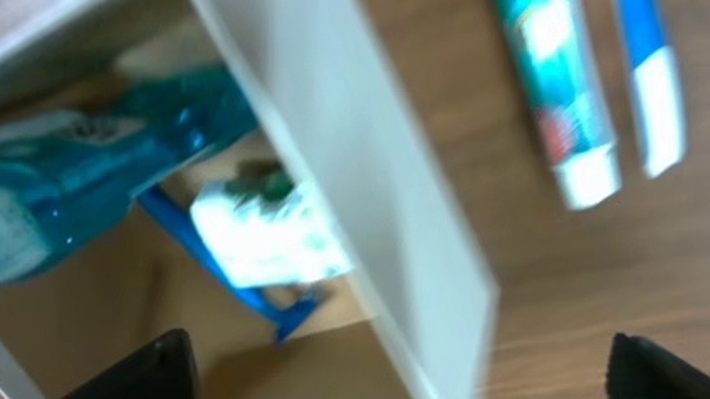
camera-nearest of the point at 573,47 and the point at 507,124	The point at 573,47.
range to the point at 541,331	10.9 in.
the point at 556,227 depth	9.8 in.
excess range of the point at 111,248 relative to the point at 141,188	5.1 in.
